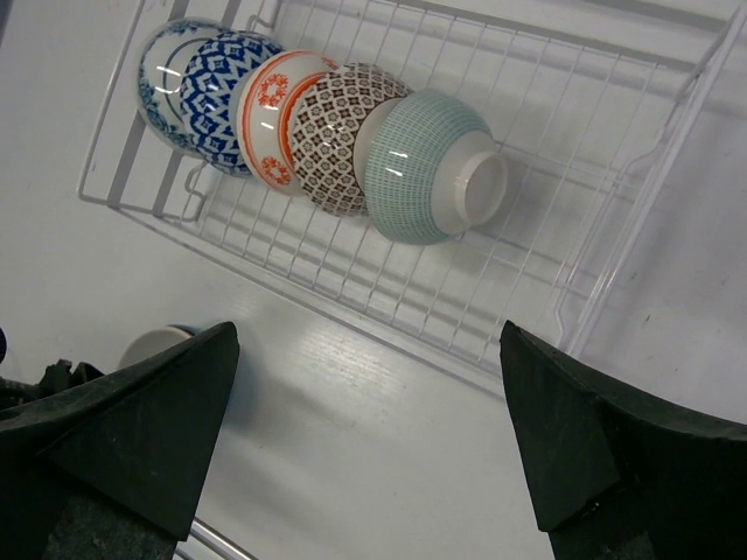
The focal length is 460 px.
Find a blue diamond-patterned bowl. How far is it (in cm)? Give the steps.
Position in the image: (224, 63)
Edge pixels: (207, 160), (241, 32)
Apparent size = sqrt((241 - 207)^2 + (160 - 32)^2) = 132 px
Actual size: about 10.1 cm
Depth = focal length * actual size / apparent size = 460 * 10.1 / 132 = 35.2 cm
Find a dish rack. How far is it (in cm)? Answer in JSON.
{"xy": [590, 116], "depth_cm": 38.1}
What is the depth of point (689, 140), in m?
0.358
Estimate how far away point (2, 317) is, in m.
0.600
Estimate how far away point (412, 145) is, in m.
0.285
